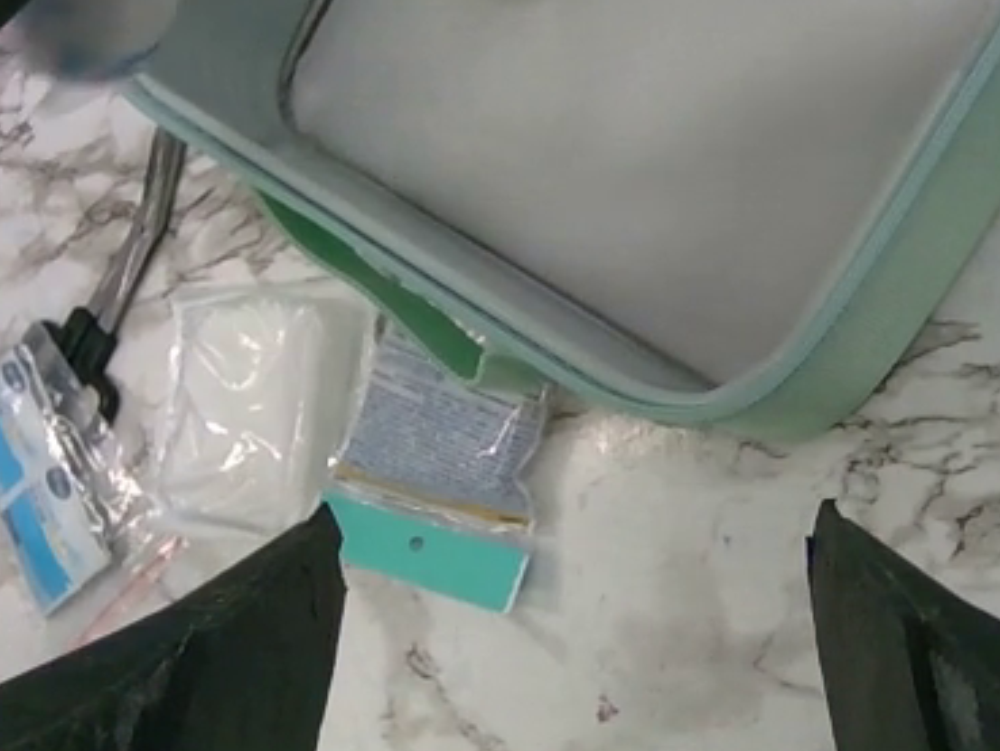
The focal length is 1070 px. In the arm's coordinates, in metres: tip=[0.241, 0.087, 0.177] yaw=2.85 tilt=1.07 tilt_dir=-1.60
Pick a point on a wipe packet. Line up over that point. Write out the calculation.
Wipe packet: at (432, 502)
Where the gripper would land: (852, 543)
Error right in the image ≈ -0.129 m
Error up in the image ≈ 0.015 m
Image right, in the arm's axes = (cos(yaw), sin(yaw)) = (cos(2.85), sin(2.85)) = (-0.958, 0.287)
Image up, in the arm's axes = (-sin(yaw), cos(yaw)) = (-0.287, -0.958)
Move = error right × image right + error up × image up = -0.129 × (-0.958, 0.287) + 0.015 × (-0.287, -0.958) = (0.119, -0.051) m
New position = tip + move = (0.241, 0.087) + (0.119, -0.051) = (0.360, 0.036) m
Length of the move = √(0.119² + (-0.051)²) = 0.129 m
Lined up already (within 0.02 m)? 0.129 ≥ 0.02, so no
